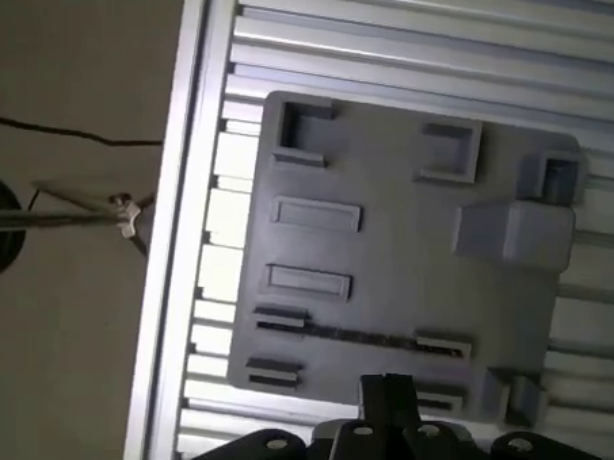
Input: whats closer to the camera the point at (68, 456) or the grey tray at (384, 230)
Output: the grey tray at (384, 230)
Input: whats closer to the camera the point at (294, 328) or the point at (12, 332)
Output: the point at (294, 328)
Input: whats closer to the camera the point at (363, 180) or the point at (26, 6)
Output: the point at (363, 180)
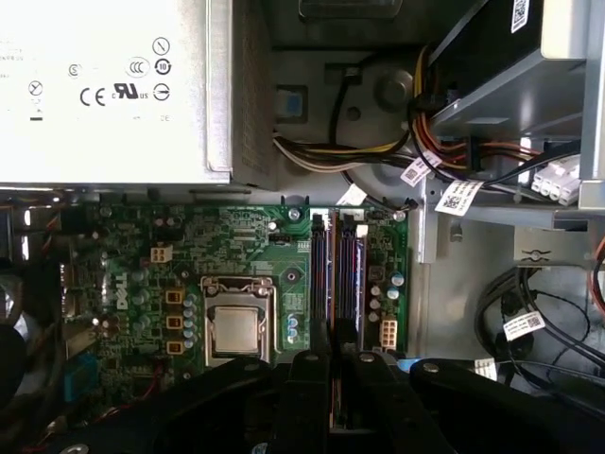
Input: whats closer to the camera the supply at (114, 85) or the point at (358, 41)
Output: the supply at (114, 85)
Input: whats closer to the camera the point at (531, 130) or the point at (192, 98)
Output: the point at (192, 98)
